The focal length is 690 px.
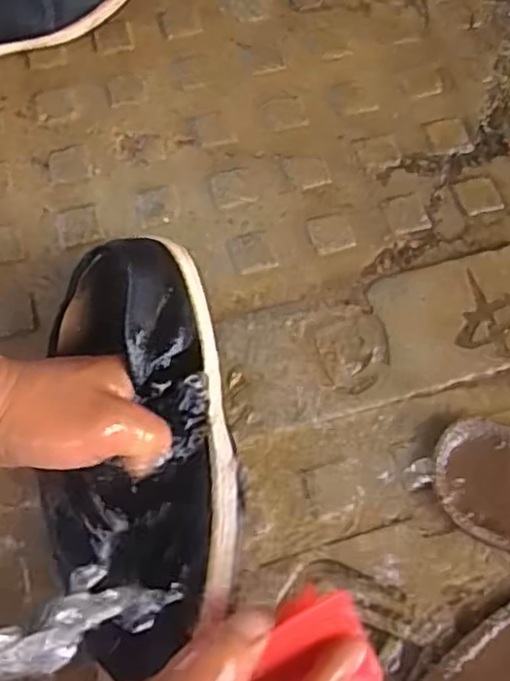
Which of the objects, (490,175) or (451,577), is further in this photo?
(490,175)

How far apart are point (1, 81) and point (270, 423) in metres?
0.342

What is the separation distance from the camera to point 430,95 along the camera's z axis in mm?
502

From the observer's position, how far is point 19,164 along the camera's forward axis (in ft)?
1.625

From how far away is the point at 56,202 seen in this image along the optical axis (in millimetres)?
482

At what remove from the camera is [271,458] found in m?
0.409

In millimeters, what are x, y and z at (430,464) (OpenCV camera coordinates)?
(101, 71, 398)

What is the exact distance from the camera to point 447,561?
38.3 centimetres

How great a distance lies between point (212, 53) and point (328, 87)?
9.5 cm

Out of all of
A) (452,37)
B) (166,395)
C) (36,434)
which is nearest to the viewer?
(36,434)

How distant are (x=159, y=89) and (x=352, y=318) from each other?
23.2cm

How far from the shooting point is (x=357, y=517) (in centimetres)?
39.4

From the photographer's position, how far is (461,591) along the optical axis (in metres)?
0.378

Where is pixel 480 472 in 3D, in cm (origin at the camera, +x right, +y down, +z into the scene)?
(12.7, 7.4, 39.2)

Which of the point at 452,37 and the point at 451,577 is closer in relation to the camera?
the point at 451,577

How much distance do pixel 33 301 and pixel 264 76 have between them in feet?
0.786

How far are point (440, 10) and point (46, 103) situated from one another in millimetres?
317

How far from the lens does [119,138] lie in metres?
0.501

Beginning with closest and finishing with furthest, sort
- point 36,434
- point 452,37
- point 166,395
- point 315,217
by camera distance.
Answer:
1. point 36,434
2. point 166,395
3. point 315,217
4. point 452,37

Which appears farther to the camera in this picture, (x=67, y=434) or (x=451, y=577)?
(x=451, y=577)

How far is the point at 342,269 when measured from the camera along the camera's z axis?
453 mm

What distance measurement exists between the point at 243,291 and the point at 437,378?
5.33 inches

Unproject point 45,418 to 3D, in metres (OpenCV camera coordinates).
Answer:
(-0.100, 0.037, 0.334)
